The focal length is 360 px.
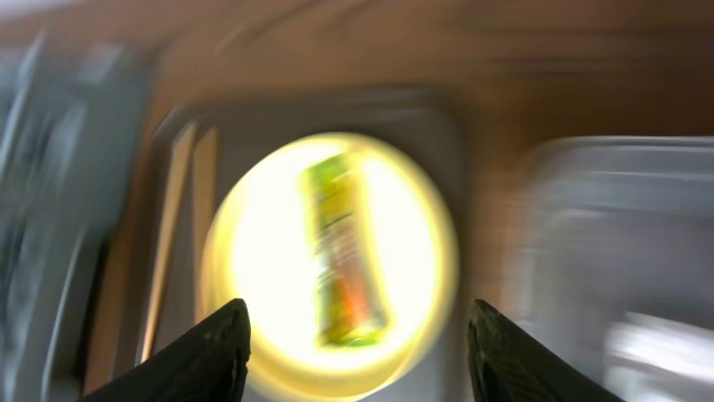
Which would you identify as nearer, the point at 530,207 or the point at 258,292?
the point at 530,207

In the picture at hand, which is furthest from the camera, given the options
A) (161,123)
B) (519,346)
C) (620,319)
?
(161,123)

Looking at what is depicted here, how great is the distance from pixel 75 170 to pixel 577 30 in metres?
0.418

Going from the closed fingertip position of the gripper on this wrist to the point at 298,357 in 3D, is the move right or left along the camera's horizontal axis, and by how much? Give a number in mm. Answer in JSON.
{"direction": "left", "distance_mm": 41}

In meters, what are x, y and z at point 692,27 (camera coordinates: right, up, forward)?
(0.205, 0.104, 0.218)

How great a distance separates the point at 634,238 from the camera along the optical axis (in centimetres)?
21.0

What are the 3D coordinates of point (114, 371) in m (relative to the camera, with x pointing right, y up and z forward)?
(-0.223, -0.160, 0.333)

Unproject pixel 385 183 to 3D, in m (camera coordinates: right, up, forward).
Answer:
(0.023, 0.011, 0.259)

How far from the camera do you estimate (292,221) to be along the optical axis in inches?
11.28

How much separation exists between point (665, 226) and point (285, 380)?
262 mm

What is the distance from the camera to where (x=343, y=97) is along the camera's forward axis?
0.948 feet

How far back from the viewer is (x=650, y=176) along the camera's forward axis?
8.33 inches

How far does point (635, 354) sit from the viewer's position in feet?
0.654

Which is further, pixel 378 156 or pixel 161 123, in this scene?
pixel 161 123

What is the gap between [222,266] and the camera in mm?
294

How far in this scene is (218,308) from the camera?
28.4 cm

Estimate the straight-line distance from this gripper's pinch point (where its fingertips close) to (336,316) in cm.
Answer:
17.7

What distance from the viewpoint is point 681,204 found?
204 millimetres

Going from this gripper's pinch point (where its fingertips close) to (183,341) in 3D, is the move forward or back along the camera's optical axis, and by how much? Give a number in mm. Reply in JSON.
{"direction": "back", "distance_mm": 21}

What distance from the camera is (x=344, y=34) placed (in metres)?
0.303

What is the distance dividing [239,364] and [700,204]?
25.2 cm

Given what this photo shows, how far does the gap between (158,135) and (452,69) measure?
28.3 centimetres

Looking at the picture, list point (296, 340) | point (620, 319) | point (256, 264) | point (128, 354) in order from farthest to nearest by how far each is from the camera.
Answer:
point (128, 354), point (256, 264), point (296, 340), point (620, 319)

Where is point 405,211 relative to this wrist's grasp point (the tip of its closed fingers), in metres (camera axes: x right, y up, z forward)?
(0.036, 0.026, 0.158)

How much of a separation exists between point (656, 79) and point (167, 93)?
0.403 metres

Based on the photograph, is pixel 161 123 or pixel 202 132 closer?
pixel 202 132

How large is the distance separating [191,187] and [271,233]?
0.099 meters
